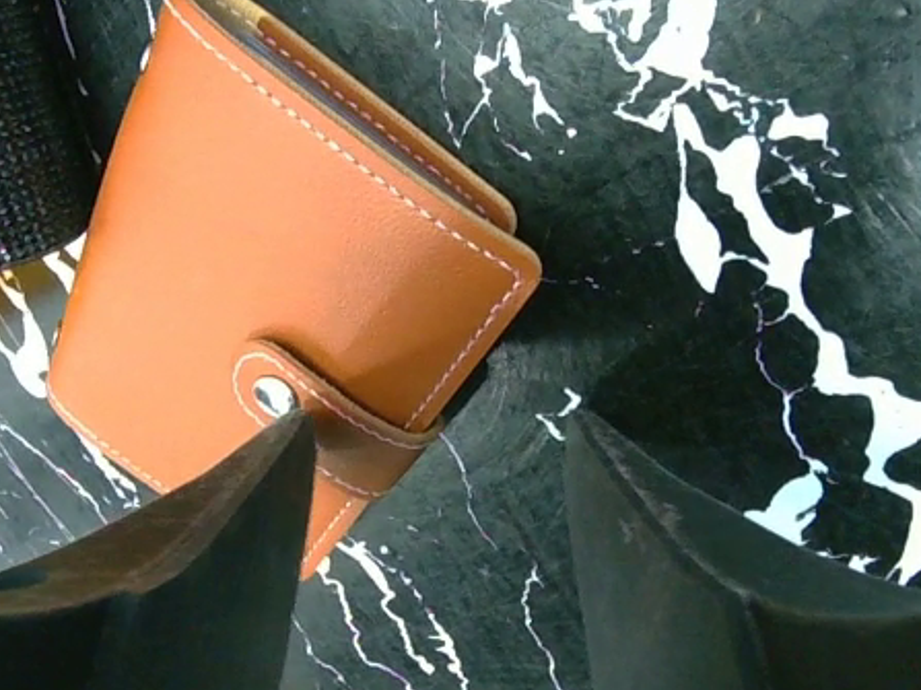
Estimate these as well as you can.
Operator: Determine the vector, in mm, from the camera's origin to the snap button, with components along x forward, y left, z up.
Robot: (152, 32, -13)
